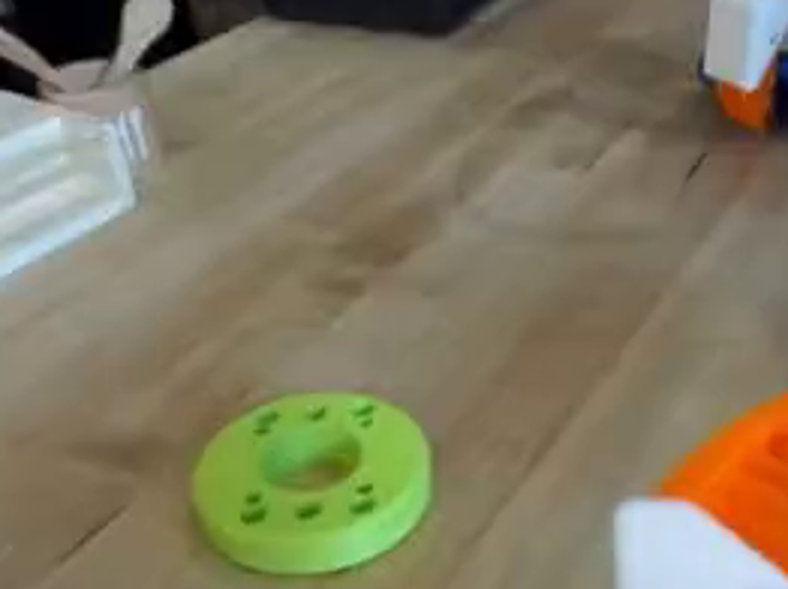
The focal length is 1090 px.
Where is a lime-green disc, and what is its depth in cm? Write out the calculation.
Location: (314, 470)
Edge pixels: (193, 483), (431, 483)
Apparent span = 431 − 193 = 238 px
True span ≈ 8.8 cm
Depth = focal length × true span / apparent span = 1090 × 8.8 / 238 = 40.3 cm
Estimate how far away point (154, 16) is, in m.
0.619
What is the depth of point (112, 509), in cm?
42.2
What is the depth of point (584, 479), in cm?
43.5
